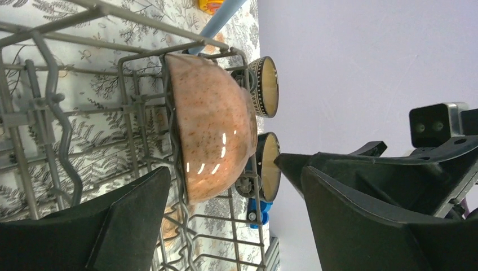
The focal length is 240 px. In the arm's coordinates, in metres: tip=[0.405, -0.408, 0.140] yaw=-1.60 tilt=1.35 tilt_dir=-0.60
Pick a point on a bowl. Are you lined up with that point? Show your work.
Bowl: at (211, 127)
Where the gripper would land if lowered straight down: (195, 167)
Gap right in the image ≈ 0.001 m
Gap up in the image ≈ 0.026 m
Image right, in the arm's axes = (cos(yaw), sin(yaw)) = (cos(-1.60), sin(-1.60)) = (-0.029, -1.000)
Image up, in the arm's axes = (-sin(yaw), cos(yaw)) = (1.000, -0.029)
Move = gap right × image right + gap up × image up = 0.001 × (-0.029, -1.000) + 0.026 × (1.000, -0.029) = (0.026, -0.002) m
Target = tip + move = (0.405, -0.408) + (0.026, -0.002) = (0.431, -0.410) m
Distance to move = √(0.026² + (-0.002)²) = 0.026 m
Lined up (within 0.02 m)? 0.026 ≥ 0.02, so no
